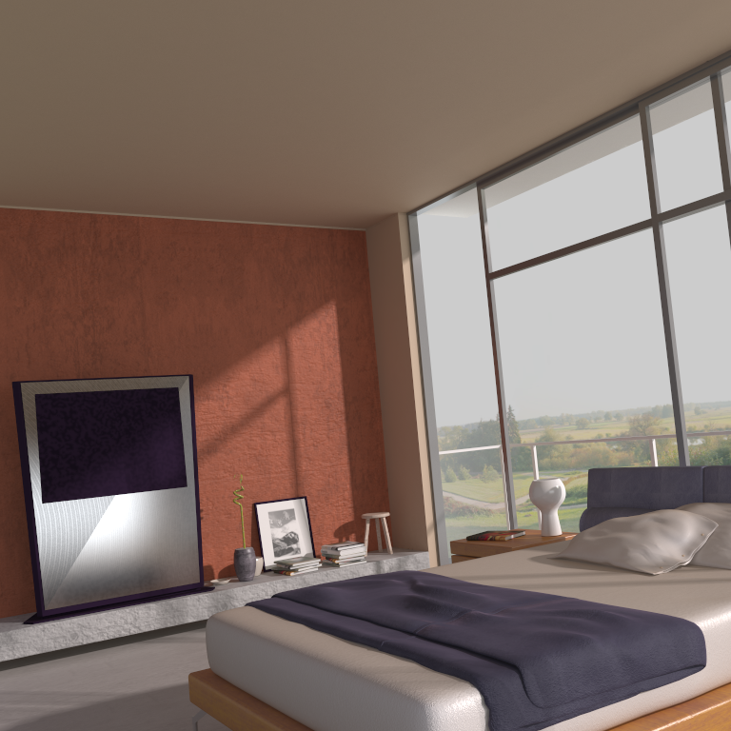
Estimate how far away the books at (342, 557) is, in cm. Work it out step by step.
Opposite edges: (321, 554), (367, 555)
Physical span ≈ 36.9 cm
Apparent span = √((367 - 321)² + (555 - 554)²) = 46 px
Focal length ≈ 840 px
Depth = focal length × physical span / apparent span = 840 × 36.9 / 46 = 673.8 cm
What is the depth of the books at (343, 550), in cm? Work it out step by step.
Opposite edges: (321, 553), (366, 551)
Physical span ≈ 36.5 cm
Apparent span = √((366 - 321)² + (553 - 551)²) = 45 px
Depth = focal length × physical span / apparent span = 840 × 36.5 / 45 = 681.3 cm
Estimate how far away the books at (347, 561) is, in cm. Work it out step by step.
Opposite edges: (321, 564), (367, 561)
Physical span ≈ 37.3 cm
Apparent span = √((367 - 321)² + (564 - 561)²) = 46 px
Depth = focal length × physical span / apparent span = 840 × 37.3 / 46 = 681.1 cm
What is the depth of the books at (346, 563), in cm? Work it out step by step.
Opposite edges: (320, 564), (366, 561)
Physical span ≈ 37.0 cm
Apparent span = √((366 - 320)² + (564 - 561)²) = 46 px
Depth = focal length × physical span / apparent span = 840 × 37.0 / 46 = 675.7 cm
